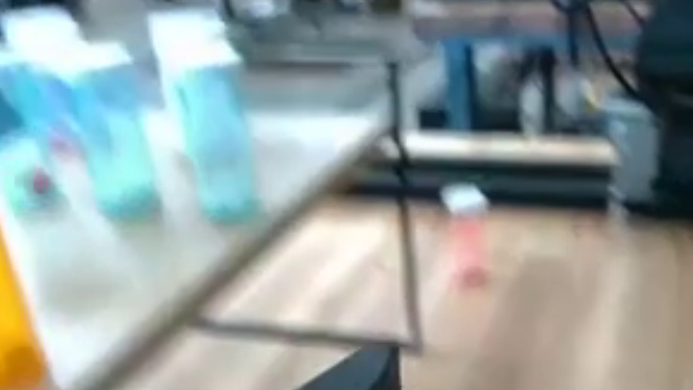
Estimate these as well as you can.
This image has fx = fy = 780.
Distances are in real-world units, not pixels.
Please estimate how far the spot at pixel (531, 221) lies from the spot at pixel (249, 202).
35.8 centimetres
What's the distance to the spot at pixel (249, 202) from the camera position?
31.9 centimetres
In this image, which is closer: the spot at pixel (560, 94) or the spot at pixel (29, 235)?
the spot at pixel (29, 235)
